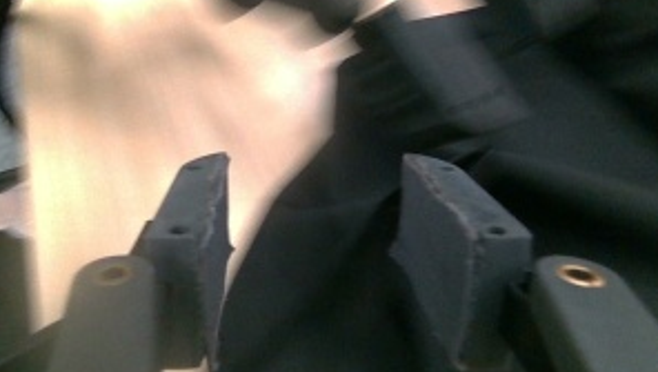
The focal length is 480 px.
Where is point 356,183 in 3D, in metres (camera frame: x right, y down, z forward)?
(0.010, -0.001, 0.180)

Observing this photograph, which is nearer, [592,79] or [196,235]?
[196,235]

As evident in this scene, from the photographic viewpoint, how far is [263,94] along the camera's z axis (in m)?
0.204

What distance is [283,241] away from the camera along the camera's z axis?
168mm

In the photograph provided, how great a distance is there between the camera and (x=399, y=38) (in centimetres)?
11.1

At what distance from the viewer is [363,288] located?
157mm

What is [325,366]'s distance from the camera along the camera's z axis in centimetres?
14.7

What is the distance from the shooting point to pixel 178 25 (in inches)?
9.06

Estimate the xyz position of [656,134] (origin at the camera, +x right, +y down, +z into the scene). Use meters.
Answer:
(0.119, -0.019, 0.191)

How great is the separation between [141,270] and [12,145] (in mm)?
1232

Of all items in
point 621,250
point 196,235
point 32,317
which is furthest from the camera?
point 32,317

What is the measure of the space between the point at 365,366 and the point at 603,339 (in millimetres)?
98

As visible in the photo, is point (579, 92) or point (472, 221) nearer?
point (472, 221)

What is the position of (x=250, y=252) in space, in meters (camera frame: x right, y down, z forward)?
(-0.028, 0.023, 0.167)

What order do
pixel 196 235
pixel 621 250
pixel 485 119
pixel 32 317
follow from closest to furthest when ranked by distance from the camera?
pixel 196 235, pixel 485 119, pixel 621 250, pixel 32 317

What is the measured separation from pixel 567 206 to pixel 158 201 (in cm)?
14.0

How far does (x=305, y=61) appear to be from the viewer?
214 mm

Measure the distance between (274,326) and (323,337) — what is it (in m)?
0.015

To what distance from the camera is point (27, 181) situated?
182 millimetres

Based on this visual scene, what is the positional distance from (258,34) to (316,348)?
14.5 centimetres

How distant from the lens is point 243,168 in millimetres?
185

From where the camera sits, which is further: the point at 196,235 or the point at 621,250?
the point at 621,250

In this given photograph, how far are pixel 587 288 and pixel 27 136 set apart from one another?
0.688 feet
